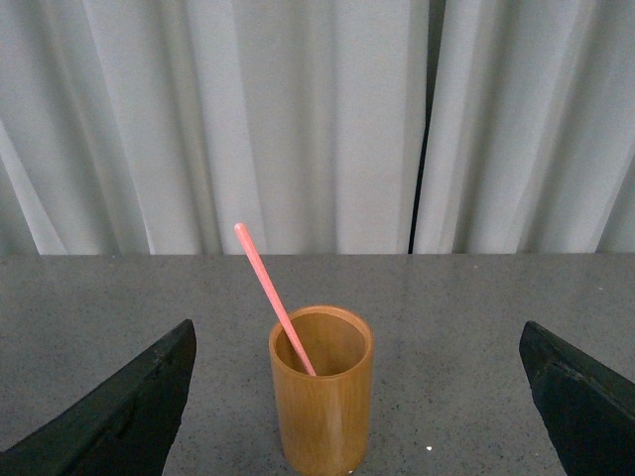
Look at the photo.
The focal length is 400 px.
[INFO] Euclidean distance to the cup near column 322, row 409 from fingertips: 215 mm.
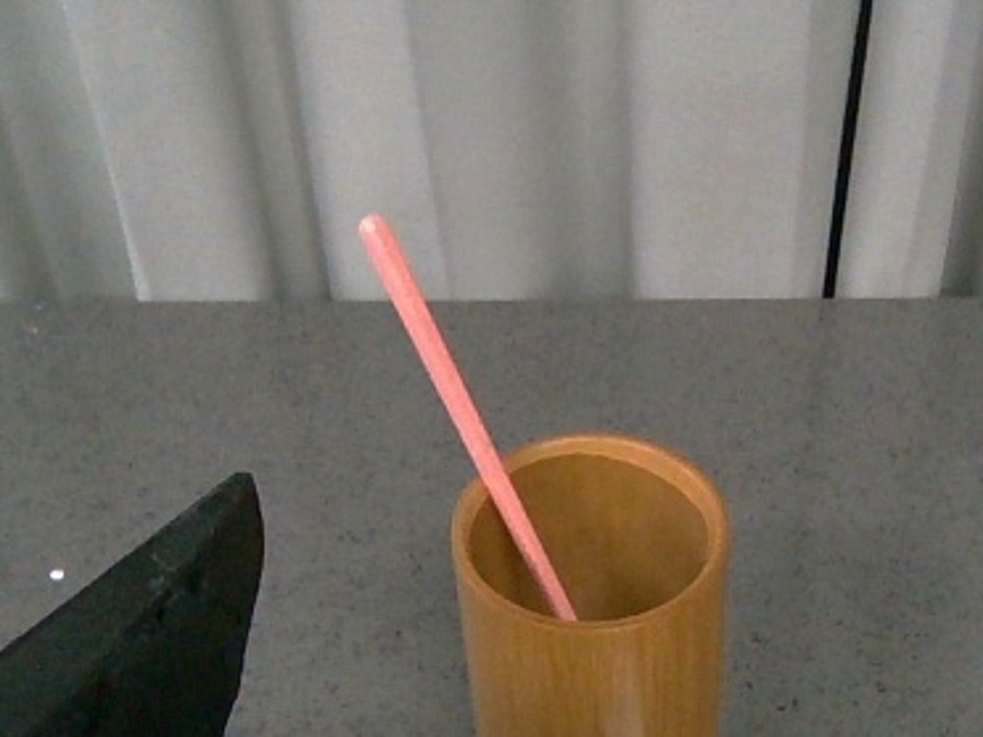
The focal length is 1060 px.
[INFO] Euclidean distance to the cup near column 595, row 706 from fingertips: 215 mm.
